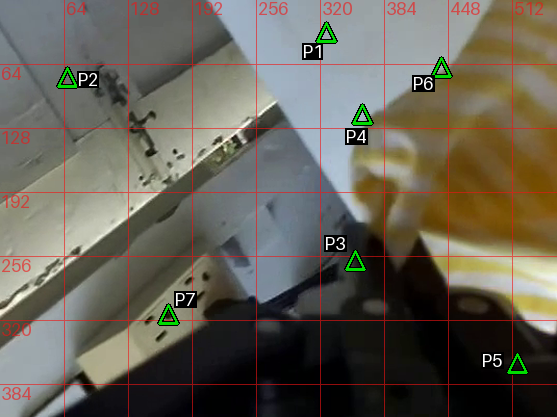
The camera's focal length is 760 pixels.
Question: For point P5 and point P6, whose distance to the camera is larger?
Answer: Point P6.

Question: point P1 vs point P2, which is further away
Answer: Point P2.

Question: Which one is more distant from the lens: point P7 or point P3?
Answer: Point P7.

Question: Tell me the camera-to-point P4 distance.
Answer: 14.9 in.

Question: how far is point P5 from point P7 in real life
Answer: 16.8 in.

